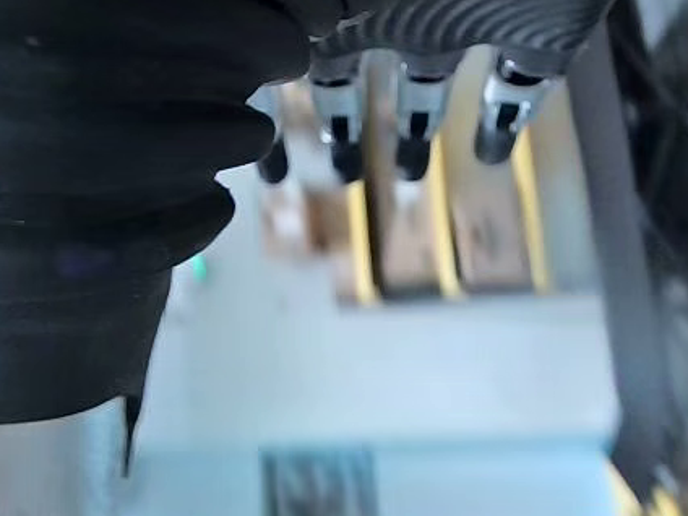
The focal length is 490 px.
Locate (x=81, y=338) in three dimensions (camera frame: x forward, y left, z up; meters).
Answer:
(0.072, 0.038, -0.012)

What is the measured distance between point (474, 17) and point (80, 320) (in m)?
0.08

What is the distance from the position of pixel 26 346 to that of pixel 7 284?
0.01 m

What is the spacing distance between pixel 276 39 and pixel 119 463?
78 millimetres

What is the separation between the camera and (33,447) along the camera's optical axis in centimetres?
7.4

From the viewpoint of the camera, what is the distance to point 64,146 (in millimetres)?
56

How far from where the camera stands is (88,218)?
0.07m

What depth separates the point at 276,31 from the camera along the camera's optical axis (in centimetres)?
6.2

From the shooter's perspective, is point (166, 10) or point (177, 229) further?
point (177, 229)

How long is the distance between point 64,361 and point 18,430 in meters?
0.01

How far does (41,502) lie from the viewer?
0.08 meters

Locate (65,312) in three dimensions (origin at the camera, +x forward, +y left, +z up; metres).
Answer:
(0.069, 0.038, -0.007)

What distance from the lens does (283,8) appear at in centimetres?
6.1

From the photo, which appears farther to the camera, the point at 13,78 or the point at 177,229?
the point at 177,229

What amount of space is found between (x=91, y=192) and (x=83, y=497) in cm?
5.5

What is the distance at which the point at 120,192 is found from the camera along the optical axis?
0.07 meters

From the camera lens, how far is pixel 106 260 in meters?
0.07

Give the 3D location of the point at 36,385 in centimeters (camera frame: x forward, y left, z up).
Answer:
(7.0, 4.2, -1.8)

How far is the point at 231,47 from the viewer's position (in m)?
0.06

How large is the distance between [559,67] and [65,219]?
3.91 inches
